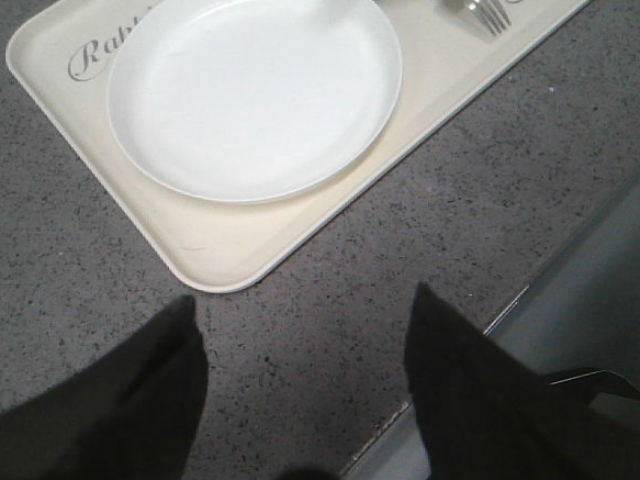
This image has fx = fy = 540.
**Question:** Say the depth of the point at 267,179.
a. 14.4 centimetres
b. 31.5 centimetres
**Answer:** b

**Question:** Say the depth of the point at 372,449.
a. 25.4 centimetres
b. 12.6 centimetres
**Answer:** a

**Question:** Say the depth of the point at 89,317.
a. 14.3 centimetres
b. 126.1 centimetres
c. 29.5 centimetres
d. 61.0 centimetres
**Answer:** c

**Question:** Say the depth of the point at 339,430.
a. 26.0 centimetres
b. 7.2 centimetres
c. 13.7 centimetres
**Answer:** a

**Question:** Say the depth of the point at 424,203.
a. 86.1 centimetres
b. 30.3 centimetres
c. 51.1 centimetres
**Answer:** b

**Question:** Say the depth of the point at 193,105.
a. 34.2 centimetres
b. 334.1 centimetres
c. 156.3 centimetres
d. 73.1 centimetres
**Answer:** a

